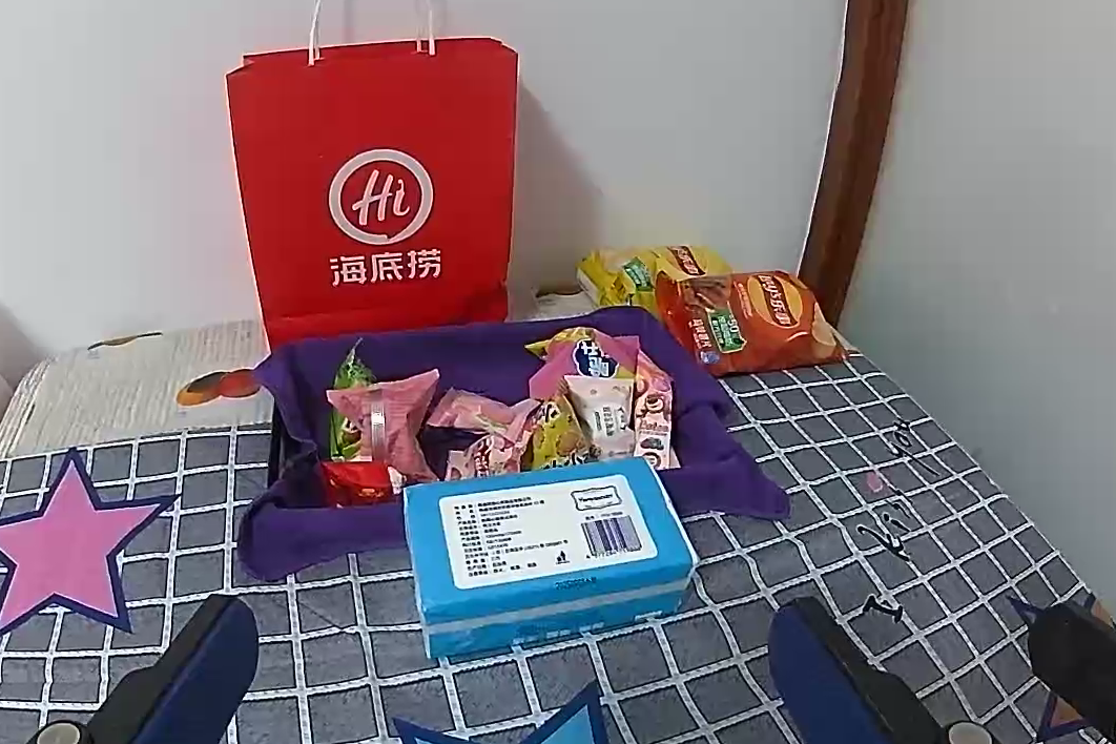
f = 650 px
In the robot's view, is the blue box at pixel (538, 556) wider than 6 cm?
Yes.
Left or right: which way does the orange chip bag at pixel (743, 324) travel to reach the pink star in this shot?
Left.
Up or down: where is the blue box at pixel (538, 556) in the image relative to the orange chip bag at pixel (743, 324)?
Down.
